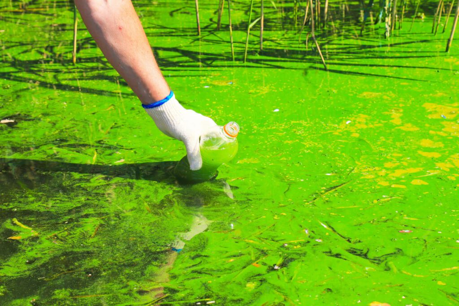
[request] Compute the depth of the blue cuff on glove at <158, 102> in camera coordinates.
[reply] 1.86 meters
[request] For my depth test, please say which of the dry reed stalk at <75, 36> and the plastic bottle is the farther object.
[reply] the dry reed stalk
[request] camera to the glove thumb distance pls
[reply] 1.90 meters
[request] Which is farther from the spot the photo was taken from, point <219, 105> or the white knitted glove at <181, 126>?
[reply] point <219, 105>
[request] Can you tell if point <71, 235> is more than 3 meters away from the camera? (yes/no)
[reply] no
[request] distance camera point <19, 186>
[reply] 1.94 meters
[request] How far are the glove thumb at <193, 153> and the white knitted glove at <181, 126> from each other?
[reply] 0.07 meters
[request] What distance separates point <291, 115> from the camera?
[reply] 2.32 meters
